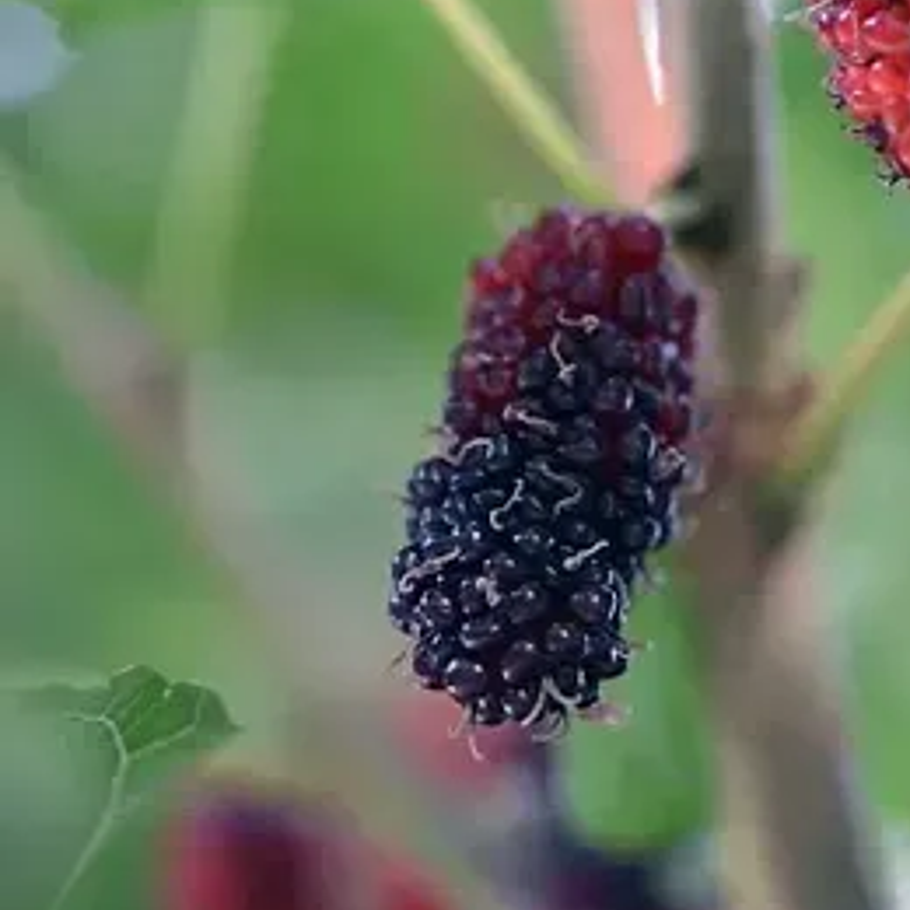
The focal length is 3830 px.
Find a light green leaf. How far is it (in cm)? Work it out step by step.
Location: (138, 726)
Opposite edges: (22, 701), (225, 740)
Size in the image = sqrt((225 - 22)^2 + (740 - 701)^2) = 207 px
Real size ≈ 1.2 cm
Distance from the camera = focal length * real size / size in the image = 3830 * 1.2 / 207 = 22.2 cm
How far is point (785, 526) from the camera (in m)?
0.205
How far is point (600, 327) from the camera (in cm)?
19.5
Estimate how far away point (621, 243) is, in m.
0.198
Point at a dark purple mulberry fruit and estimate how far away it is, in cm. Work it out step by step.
Location: (551, 470)
Opposite edges: (488, 722), (614, 218)
Size in the image = sqrt((614 - 488)^2 + (722 - 218)^2) = 520 px
Real size ≈ 2.6 cm
Distance from the camera = focal length * real size / size in the image = 3830 * 2.6 / 520 = 19.1 cm
